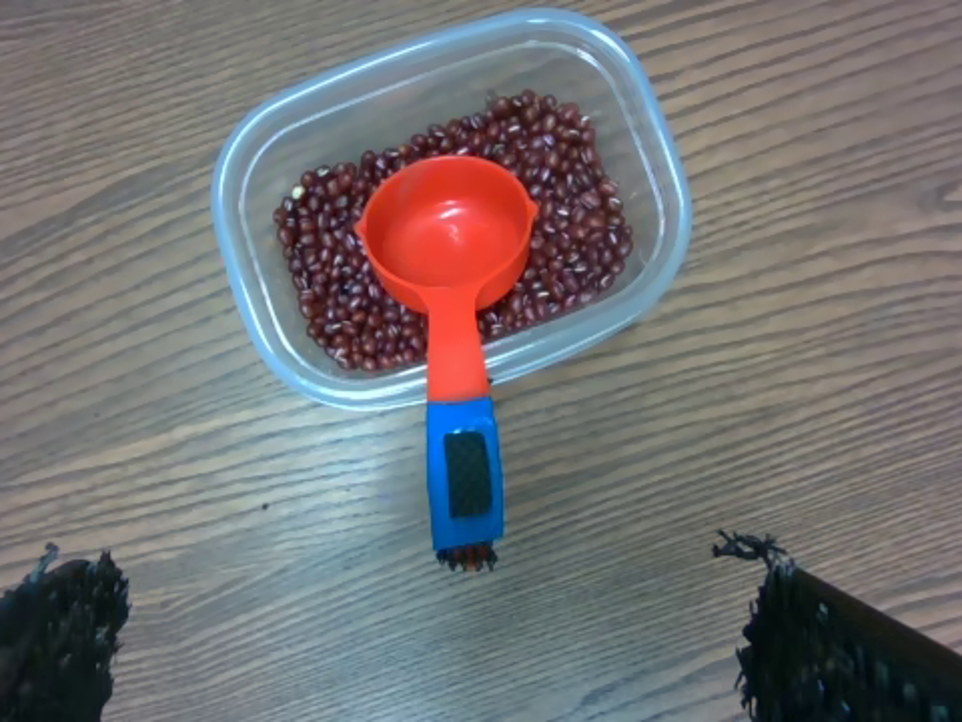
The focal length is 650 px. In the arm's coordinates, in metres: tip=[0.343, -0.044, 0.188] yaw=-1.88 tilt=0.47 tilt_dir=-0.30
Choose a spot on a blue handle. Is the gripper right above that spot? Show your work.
Blue handle: pixel (463, 452)
Going straight down, the gripper lands at: (445, 487)
Gap right in the image ~ 0.005 m
Gap up in the image ~ 0.010 m
Image right, in the arm's axes = (cos(yaw), sin(yaw)) = (cos(-1.88), sin(-1.88)) = (-0.304, -0.953)
Image up, in the arm's axes = (-sin(yaw), cos(yaw)) = (0.953, -0.304)
Move = gap right * image right + gap up * image up = 0.005 * (-0.304, -0.953) + 0.010 * (0.953, -0.304) = (0.008, -0.008) m
Goal = tip + move = (0.343, -0.044) + (0.008, -0.008) = (0.351, -0.052) m
Length of the move = sqrt(0.008**2 + (-0.008)**2) = 0.011 m
Lined up (within 0.02 m)? 0.011 < 0.02, so yes
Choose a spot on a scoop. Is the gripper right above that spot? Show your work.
Scoop: pixel (441, 229)
Going straight down, the gripper lands at: (445, 487)
Gap right in the image ~ -0.003 m
Gap up in the image ~ 0.095 m
Image right, in the arm's axes = (cos(yaw), sin(yaw)) = (cos(-1.88), sin(-1.88)) = (-0.304, -0.953)
Image up, in the arm's axes = (-sin(yaw), cos(yaw)) = (0.953, -0.304)
Move = gap right * image right + gap up * image up = -0.003 * (-0.304, -0.953) + 0.095 * (0.953, -0.304) = (0.091, -0.026) m
Goal = tip + move = (0.343, -0.044) + (0.091, -0.026) = (0.434, -0.070) m
Length of the move = sqrt(0.091**2 + (-0.026)**2) = 0.095 m
Lined up (within 0.02 m)? 0.095 >= 0.02, so no
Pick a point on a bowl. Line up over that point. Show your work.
Bowl: pixel (361, 107)
Going straight down, the gripper lands at: (445, 487)
Gap right in the image ~ -0.033 m
Gap up in the image ~ 0.132 m
Image right, in the arm's axes = (cos(yaw), sin(yaw)) = (cos(-1.88), sin(-1.88)) = (-0.304, -0.953)
Image up, in the arm's axes = (-sin(yaw), cos(yaw)) = (0.953, -0.304)
Move = gap right * image right + gap up * image up = -0.033 * (-0.304, -0.953) + 0.132 * (0.953, -0.304) = (0.136, -0.009) m
Goal = tip + move = (0.343, -0.044) + (0.136, -0.009) = (0.479, -0.053) m
Length of the move = sqrt(0.136**2 + (-0.009)**2) = 0.136 m
Already lined up (within 0.02 m)? 0.136 >= 0.02, so no
